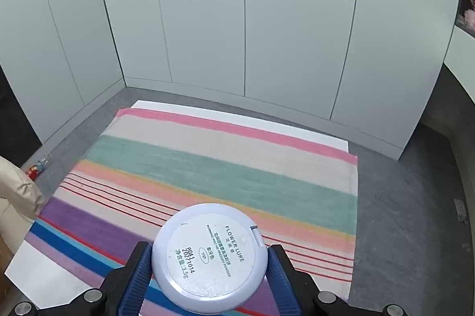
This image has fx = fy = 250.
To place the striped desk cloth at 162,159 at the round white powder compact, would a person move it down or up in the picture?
down
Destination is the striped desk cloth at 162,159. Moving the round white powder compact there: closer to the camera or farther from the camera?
farther
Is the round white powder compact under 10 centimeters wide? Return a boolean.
True
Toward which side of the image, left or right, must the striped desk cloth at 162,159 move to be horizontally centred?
right
